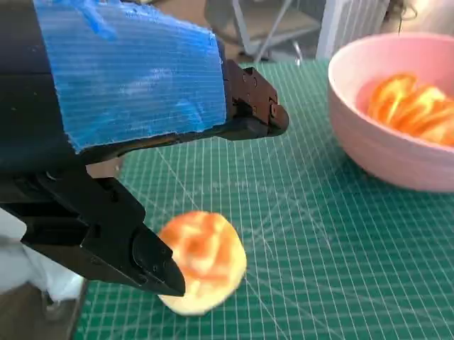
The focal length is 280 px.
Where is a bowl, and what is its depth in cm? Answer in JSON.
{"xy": [408, 162], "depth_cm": 20.7}
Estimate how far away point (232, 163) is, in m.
0.323
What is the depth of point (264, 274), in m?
0.235
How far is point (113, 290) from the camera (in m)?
0.232
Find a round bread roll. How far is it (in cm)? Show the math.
Position in the image: (206, 244)
Edge pixels: (202, 212), (202, 314)
Size in the image = 314 − 212 = 102 px
Physical size ≈ 7.3 cm
Distance from the camera = focal length × physical size / size in the image = 280 × 7.3 / 102 = 20.0 cm
